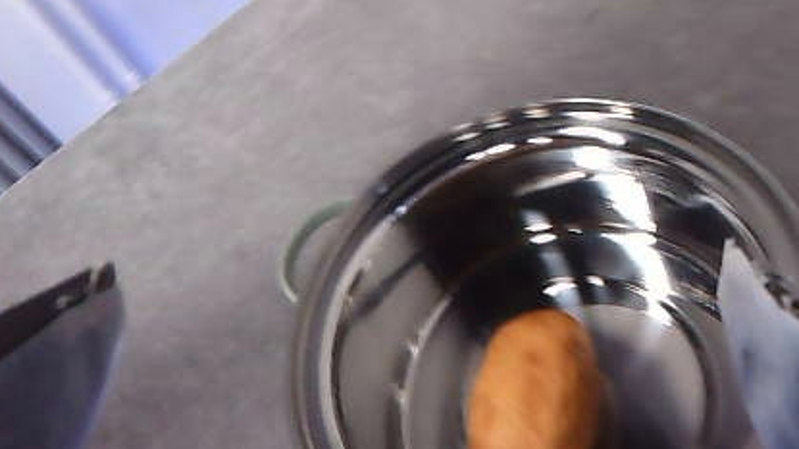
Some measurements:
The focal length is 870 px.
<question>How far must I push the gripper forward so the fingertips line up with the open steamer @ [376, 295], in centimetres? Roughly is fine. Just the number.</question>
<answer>28</answer>
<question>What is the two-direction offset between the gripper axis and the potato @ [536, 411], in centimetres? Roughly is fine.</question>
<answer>5 to the right / 19 down</answer>
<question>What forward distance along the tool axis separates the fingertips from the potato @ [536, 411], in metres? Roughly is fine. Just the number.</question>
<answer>0.19</answer>
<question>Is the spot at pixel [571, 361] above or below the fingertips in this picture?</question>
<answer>below</answer>
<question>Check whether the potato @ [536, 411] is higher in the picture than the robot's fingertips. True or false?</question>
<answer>false</answer>
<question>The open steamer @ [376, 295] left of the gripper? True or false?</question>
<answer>true</answer>
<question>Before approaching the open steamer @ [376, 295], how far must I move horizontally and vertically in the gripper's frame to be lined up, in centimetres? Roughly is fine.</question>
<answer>3 to the left / 18 down</answer>
